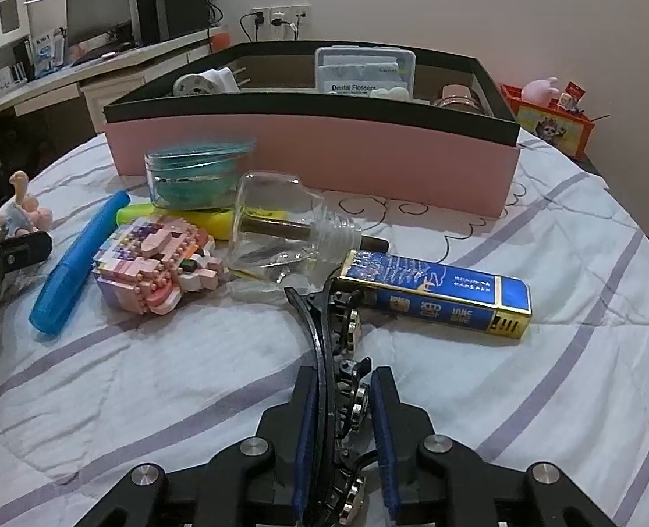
### distance camera point column 371, row 334
(in m) Tell me briefly.
That's 0.134 m.

### What's the z-distance of point column 165, row 152 from the camera? (in m) Tell me briefly.
The depth is 0.168 m.

### In this picture, how far from the camera is point column 329, row 320? (in m) Tell me briefly.
Somewhere near 0.130 m.

### Which is farther away in this picture, point column 328, row 165 or point column 360, row 75? Tell me briefly.
Point column 360, row 75 lies farther out.

